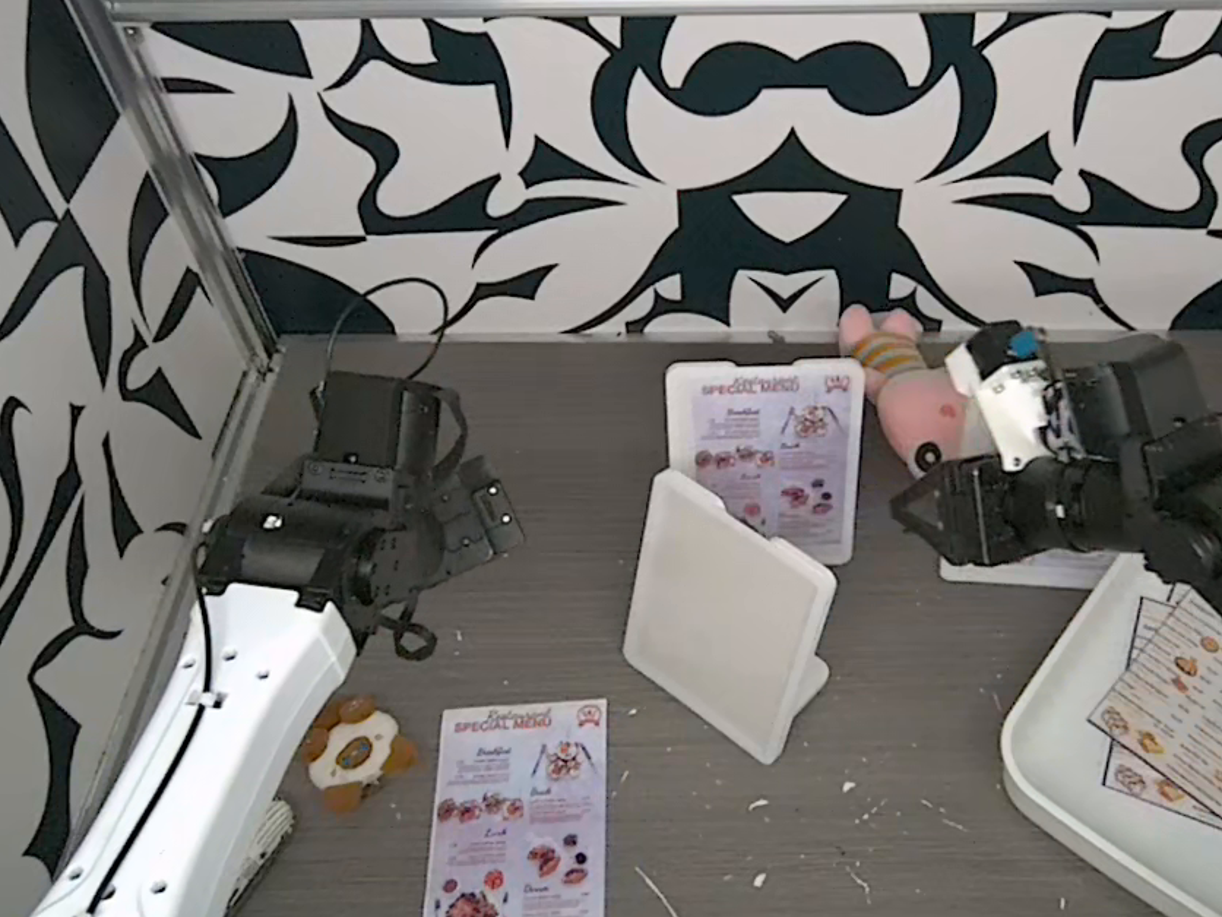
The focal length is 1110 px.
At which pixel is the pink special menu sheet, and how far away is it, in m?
(515, 870), 0.868 m
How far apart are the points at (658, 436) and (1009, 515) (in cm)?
36.4
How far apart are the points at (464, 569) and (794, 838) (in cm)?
36.4
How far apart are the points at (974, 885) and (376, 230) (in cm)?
84.6
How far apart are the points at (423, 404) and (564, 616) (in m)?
0.39
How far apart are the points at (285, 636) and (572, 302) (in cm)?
78.4
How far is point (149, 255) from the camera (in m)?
1.06
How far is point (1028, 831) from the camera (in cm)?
87.6
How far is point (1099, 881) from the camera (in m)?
0.85
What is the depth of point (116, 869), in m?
0.42
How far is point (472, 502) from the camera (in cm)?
73.2
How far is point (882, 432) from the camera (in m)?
1.10
